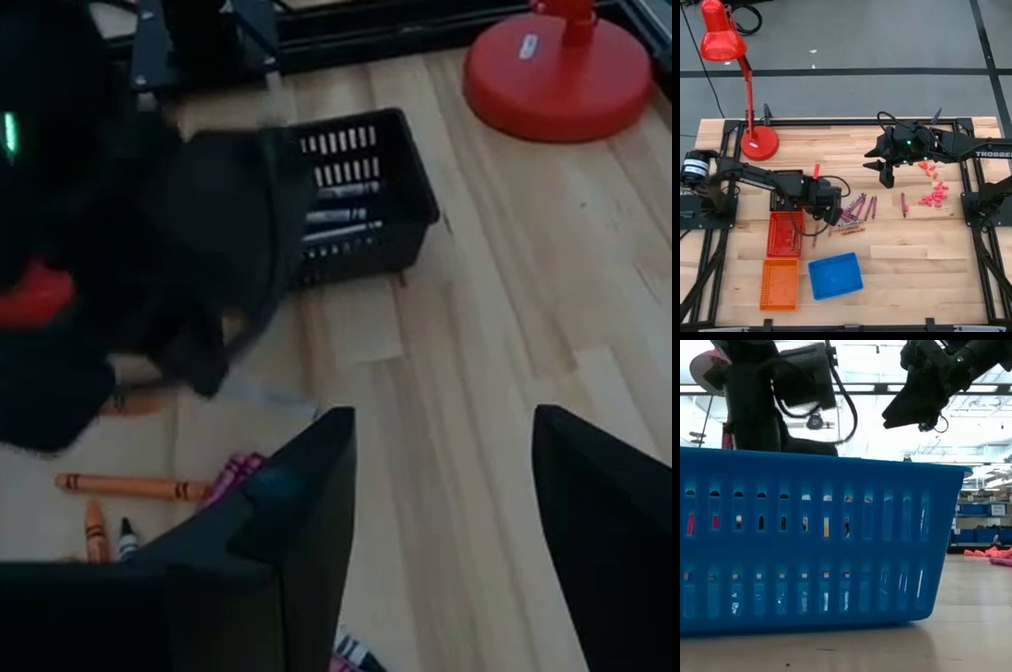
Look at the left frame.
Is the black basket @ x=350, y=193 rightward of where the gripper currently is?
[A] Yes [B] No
B
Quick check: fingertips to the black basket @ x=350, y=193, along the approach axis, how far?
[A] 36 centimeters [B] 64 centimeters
A
